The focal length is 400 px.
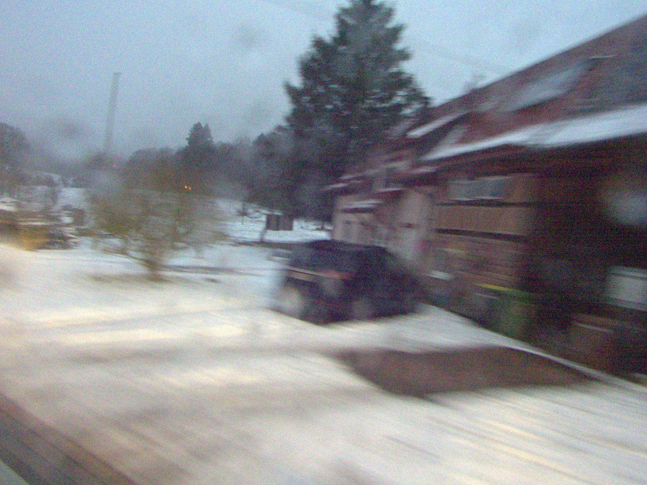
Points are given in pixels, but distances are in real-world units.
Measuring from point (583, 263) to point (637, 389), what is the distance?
2.99 m

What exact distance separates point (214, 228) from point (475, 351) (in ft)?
21.2

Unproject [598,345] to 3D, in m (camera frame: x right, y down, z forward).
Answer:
(5.10, 1.84, 7.46)

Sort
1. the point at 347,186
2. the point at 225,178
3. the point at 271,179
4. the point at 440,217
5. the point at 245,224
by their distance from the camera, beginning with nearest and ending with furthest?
the point at 225,178 → the point at 440,217 → the point at 347,186 → the point at 271,179 → the point at 245,224

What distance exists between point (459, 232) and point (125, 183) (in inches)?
375

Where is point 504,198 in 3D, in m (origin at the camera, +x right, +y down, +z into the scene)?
(4.95, -1.15, 11.07)

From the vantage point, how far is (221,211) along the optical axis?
9437mm

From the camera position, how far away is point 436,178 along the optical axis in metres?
13.7

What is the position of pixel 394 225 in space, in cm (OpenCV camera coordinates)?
(298, -68, 1679)

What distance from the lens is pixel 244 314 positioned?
7.69 metres

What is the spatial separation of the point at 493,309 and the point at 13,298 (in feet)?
32.5

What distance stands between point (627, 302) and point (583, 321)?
1.02m

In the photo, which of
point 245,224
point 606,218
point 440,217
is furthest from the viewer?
point 245,224

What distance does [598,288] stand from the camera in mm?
8254

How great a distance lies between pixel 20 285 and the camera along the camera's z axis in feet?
25.1

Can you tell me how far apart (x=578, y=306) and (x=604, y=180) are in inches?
102

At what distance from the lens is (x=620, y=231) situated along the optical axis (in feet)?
26.4

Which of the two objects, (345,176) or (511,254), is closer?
(511,254)

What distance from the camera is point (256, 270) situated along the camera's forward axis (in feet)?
51.4

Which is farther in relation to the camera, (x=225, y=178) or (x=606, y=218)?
(x=225, y=178)

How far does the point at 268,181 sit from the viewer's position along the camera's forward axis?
28.7m

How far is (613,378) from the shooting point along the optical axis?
272 inches

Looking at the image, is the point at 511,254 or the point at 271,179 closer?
the point at 511,254
